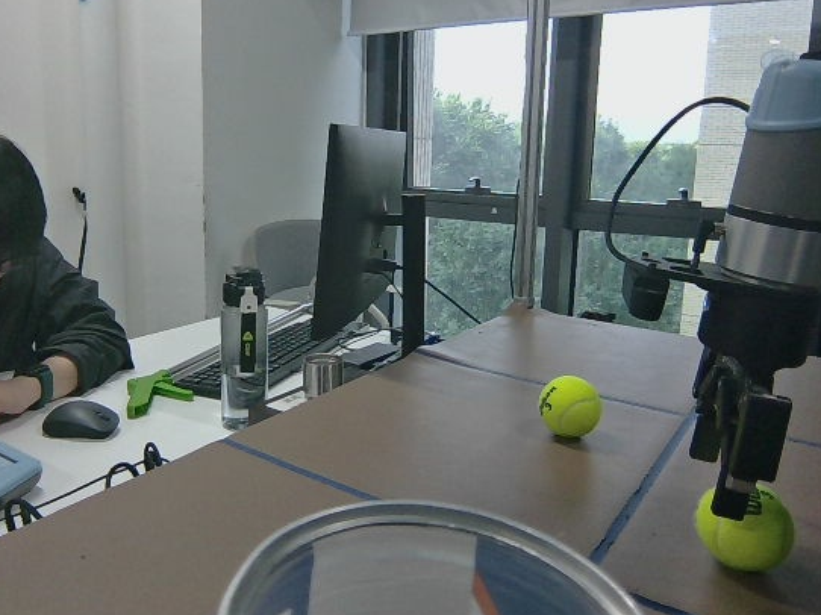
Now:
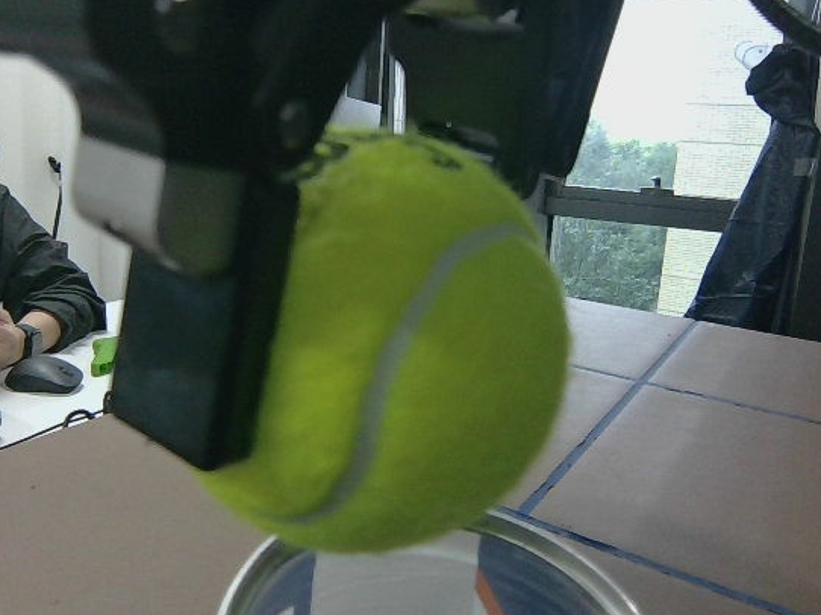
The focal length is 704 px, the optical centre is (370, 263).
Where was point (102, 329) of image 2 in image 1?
[129, 368]
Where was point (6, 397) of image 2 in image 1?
[44, 445]
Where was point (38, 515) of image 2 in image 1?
[91, 590]
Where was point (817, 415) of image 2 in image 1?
out of view
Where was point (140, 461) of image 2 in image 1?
[188, 524]
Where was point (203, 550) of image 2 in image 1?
out of view
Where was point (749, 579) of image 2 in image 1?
out of view
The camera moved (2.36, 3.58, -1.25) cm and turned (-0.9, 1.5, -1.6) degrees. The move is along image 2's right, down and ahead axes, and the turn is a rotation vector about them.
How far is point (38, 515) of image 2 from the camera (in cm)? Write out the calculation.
Same point in image 1: (91, 590)
Lens distortion: small
With the camera's turn undone = (91, 590) rotated by (0.9, -1.5, 1.6) degrees = (63, 572)
Parallax in y = 572 - 515 = 57 px
Pixels from centre = 572 - 263 = 309 px
Depth = (focal length * move down - pixels from centre * move ahead) / parallax = (704 * 3.58 - 309 * (-1.25)) / 57 = (2520.32 - (-386.25)) / 57 = 2906.57 / 57 = 51.0 cm
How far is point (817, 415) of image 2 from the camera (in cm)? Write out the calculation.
Same point in image 1: out of view, so can't triangulate
Depth ≈ 79.8 cm
